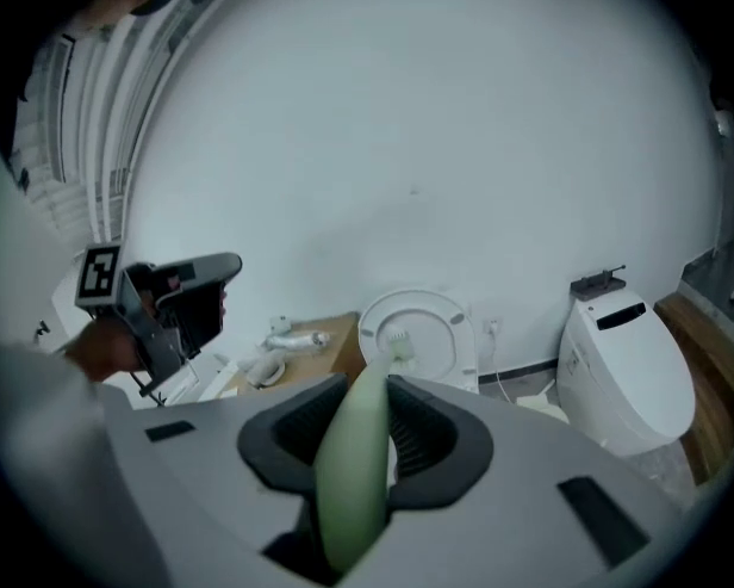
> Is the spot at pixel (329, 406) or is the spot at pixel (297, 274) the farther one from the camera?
spot at pixel (297, 274)
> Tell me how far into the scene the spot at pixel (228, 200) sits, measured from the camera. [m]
0.714
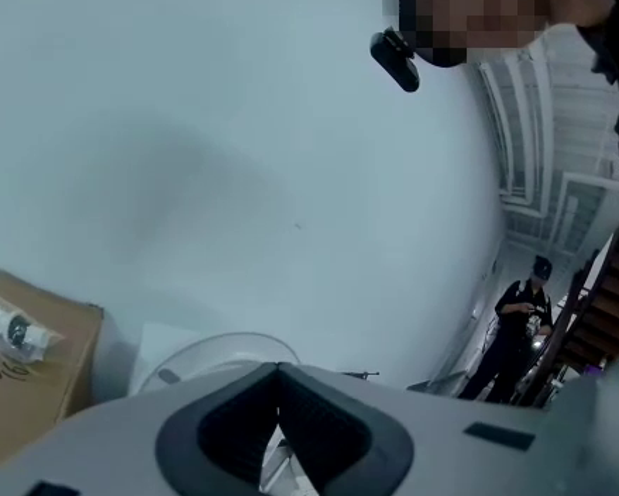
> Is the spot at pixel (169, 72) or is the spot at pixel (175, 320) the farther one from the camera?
spot at pixel (175, 320)
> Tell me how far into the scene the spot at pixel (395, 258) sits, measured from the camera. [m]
0.926
